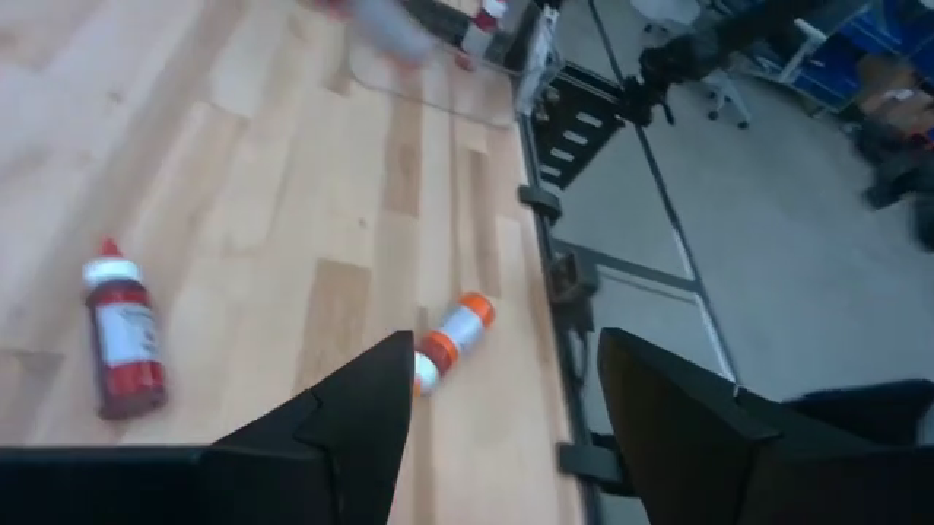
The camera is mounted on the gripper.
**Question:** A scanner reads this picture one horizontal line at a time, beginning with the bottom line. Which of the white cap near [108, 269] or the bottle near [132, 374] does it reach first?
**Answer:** the bottle

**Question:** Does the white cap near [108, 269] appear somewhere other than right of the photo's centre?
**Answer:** yes

